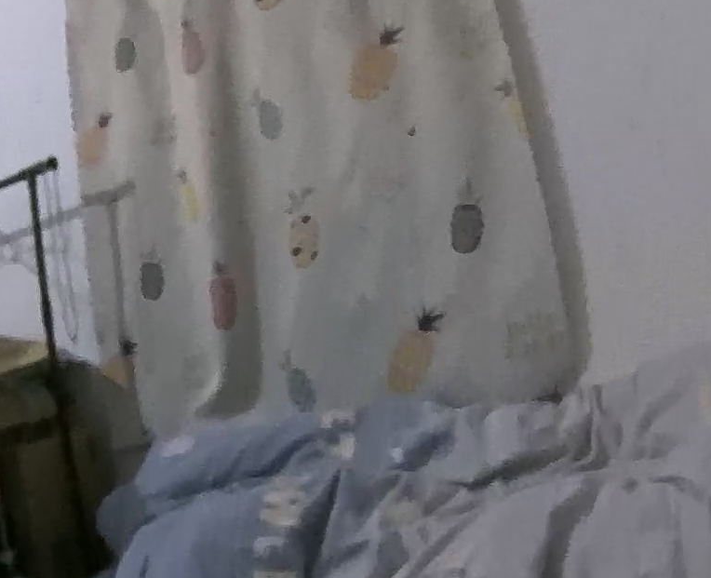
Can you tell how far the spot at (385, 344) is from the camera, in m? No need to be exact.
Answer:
1.4
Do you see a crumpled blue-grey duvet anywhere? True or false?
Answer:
true
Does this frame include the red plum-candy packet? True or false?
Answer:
false
